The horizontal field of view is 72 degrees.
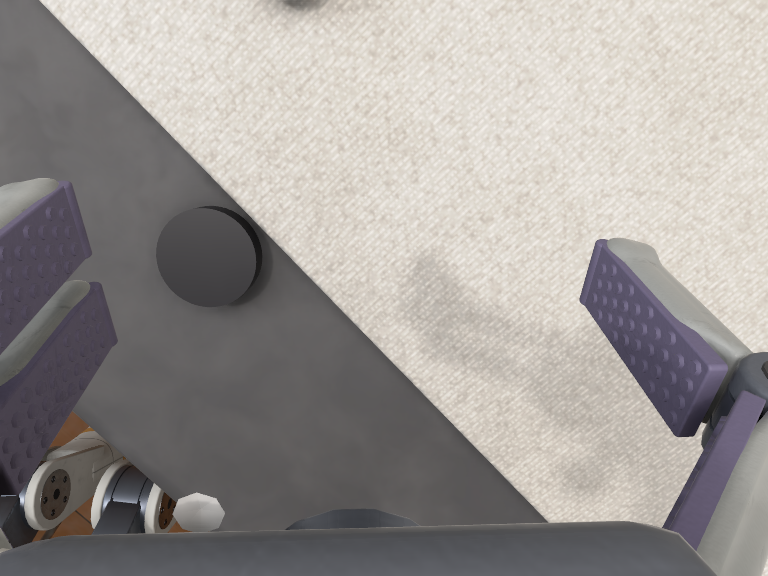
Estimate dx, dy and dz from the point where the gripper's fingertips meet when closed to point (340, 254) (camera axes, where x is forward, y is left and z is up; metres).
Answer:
(0.188, 0.018, 0.015)

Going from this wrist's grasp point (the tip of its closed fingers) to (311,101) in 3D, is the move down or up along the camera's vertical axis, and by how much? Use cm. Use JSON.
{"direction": "up", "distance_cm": 10.0}

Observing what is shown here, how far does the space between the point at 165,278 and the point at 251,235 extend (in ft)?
0.192

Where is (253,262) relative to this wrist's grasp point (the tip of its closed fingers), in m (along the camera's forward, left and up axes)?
(0.185, 0.069, 0.010)

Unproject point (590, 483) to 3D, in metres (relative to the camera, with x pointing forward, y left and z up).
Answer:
(0.353, -0.137, -0.129)

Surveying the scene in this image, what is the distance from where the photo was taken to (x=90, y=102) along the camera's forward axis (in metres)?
0.312

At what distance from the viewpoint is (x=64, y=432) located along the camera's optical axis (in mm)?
1176

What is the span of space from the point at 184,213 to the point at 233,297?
5.7 cm

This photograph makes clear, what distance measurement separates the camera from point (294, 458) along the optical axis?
366mm

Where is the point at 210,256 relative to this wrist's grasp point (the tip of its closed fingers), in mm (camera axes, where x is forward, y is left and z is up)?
(185, 95, 14)

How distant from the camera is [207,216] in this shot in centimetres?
31.2

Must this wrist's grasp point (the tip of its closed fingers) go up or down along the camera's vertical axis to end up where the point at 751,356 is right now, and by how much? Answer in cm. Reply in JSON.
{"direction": "down", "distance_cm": 1.7}

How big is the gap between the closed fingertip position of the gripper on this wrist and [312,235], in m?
0.190

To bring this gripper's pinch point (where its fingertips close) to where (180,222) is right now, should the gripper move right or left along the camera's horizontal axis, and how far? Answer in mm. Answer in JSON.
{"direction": "left", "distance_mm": 111}

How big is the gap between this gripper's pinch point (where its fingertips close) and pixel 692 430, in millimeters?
80

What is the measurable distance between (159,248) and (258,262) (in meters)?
0.058

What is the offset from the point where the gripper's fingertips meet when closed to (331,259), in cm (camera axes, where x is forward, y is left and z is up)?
(18.9, 2.3, 1.2)

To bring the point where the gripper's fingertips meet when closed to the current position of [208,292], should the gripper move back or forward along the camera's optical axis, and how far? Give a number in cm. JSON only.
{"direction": "forward", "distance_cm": 19.1}

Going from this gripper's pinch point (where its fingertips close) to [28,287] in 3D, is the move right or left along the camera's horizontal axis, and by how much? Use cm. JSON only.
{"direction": "left", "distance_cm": 5.9}

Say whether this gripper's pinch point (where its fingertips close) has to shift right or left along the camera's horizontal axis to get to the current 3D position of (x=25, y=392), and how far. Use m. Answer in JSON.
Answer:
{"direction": "left", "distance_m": 0.059}
